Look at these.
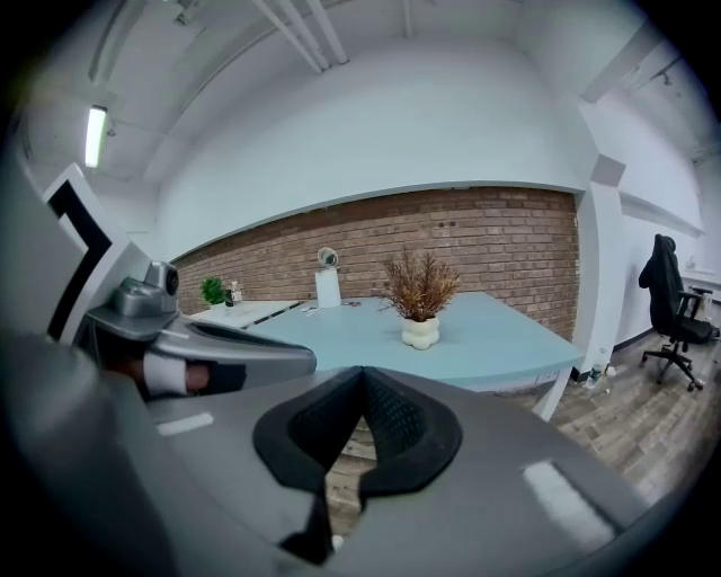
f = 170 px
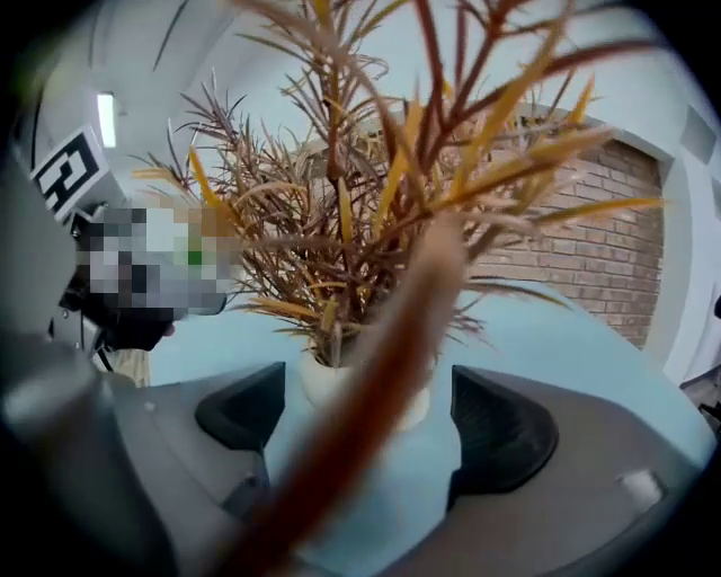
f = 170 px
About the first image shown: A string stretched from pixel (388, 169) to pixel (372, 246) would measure 48 centimeters.
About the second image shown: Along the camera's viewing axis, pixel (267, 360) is 19 centimeters out.
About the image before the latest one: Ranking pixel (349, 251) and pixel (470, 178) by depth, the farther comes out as pixel (349, 251).
